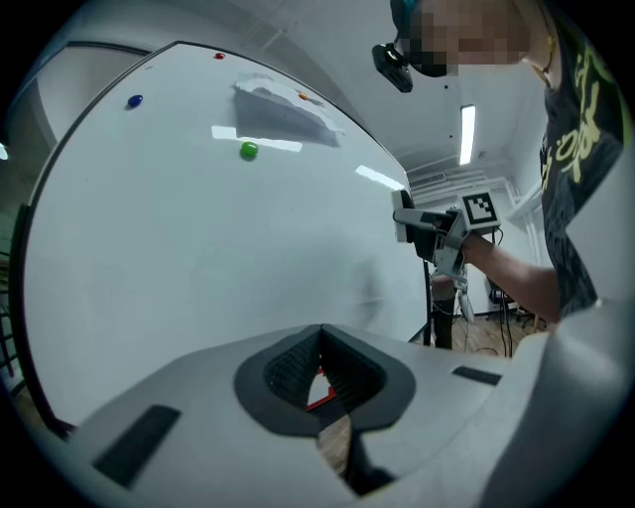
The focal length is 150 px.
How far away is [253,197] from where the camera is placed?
0.698 ft

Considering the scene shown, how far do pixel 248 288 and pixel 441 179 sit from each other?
14.320ft

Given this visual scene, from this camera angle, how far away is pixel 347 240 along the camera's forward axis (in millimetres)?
327

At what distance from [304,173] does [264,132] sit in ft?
0.386

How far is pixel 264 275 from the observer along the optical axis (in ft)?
0.672

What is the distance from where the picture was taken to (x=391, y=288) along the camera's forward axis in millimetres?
414

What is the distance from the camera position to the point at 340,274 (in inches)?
11.61

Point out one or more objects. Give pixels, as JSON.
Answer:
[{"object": "blue magnet", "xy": [134, 102]}]

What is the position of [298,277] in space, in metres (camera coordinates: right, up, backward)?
(-0.030, -0.039, -0.237)

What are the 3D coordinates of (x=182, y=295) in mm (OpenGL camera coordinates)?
(-160, -50, -138)

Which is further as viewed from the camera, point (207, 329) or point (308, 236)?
point (308, 236)

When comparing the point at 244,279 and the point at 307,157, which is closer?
the point at 244,279

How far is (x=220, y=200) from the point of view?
0.598 ft

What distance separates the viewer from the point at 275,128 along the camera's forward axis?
25.7 cm

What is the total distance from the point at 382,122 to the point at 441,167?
2.052 m

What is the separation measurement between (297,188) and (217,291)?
218 millimetres

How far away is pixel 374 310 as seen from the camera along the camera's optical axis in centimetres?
34.5

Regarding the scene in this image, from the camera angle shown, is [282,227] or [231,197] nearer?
[231,197]
